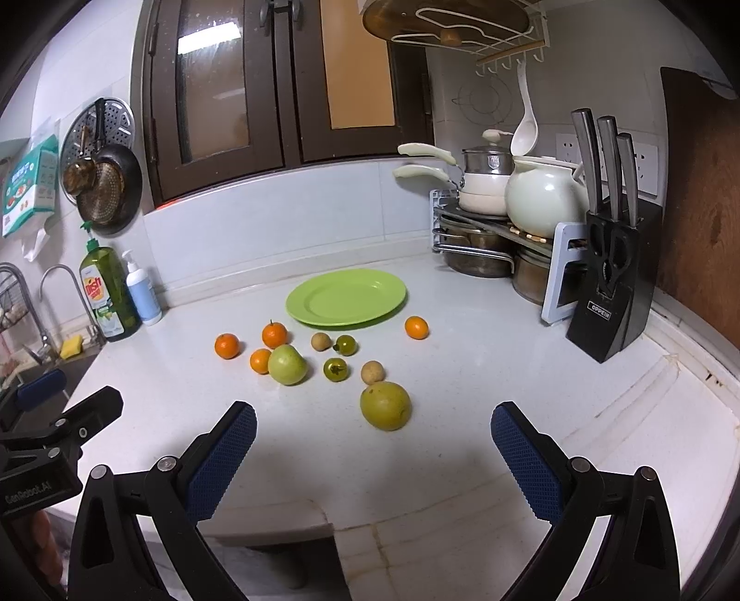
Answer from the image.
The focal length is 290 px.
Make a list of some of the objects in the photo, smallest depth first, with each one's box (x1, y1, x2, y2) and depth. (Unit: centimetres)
yellow-green round fruit: [360, 381, 412, 431], 25.5 cm
green apple: [268, 344, 308, 386], 32.3 cm
small green tomato: [323, 358, 349, 382], 33.6 cm
white ceramic pot: [505, 157, 588, 239], 33.9 cm
small orange fruit: [250, 349, 271, 374], 35.3 cm
small green tomato: [333, 335, 358, 356], 37.8 cm
small orange fruit: [215, 333, 240, 359], 38.7 cm
small orange fruit: [405, 316, 429, 340], 39.7 cm
small orange fruit: [262, 321, 288, 350], 40.0 cm
white ladle: [511, 60, 538, 156], 41.2 cm
white ceramic pot: [461, 172, 510, 196], 49.5 cm
white ceramic pot: [459, 190, 507, 216], 49.5 cm
green oval plate: [286, 269, 407, 327], 53.3 cm

